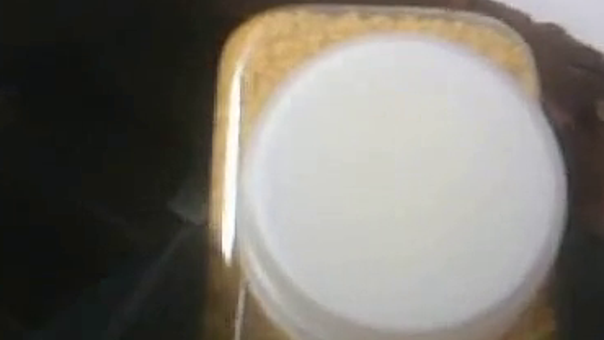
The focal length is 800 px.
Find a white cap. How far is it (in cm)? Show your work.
Position in the image: (400, 206)
Edge pixels: (241, 181), (561, 229)
Span in pixels = sqrt((561 - 241)**2 + (229 - 181)**2) = 324 px
True span ~ 4.3 cm
Distance = focal length * true span / span in pixels = 800 * 4.3 / 324 = 10.6 cm
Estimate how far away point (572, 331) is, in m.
0.114
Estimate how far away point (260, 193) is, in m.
0.106
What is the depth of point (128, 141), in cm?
32.3
